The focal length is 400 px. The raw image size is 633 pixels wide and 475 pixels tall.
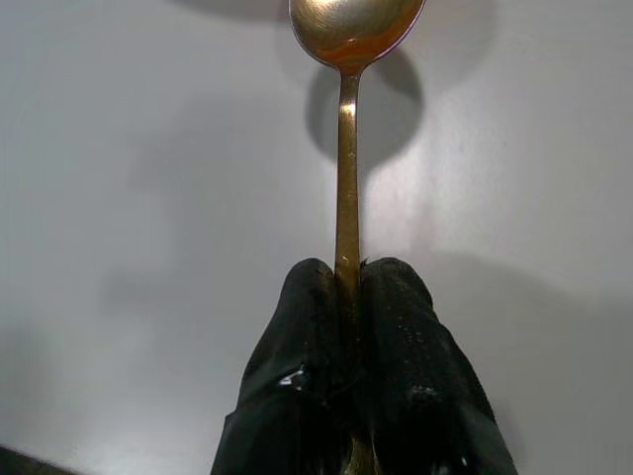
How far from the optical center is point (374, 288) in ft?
0.267

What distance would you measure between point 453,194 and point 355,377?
0.086 meters

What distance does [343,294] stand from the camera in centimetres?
8.9

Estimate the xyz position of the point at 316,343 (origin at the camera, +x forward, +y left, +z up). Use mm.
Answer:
(65, 0, -18)

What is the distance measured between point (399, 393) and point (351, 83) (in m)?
0.081

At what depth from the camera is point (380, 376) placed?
6.4 cm

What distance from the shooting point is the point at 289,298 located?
7.8cm

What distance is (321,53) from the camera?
113 mm

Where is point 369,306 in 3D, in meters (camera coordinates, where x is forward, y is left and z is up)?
(0.079, -0.010, -0.014)

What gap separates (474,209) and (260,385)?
10.0 cm

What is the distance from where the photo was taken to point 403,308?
0.237ft

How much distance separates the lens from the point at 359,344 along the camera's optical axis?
7.8 cm

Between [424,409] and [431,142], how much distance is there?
103mm

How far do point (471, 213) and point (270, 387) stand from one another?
0.099 m

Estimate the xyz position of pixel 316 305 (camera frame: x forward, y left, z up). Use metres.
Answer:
(0.074, 0.000, -0.013)

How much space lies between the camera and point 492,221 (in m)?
0.133

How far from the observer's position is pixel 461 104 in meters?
0.139

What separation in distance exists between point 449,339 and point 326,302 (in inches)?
0.90
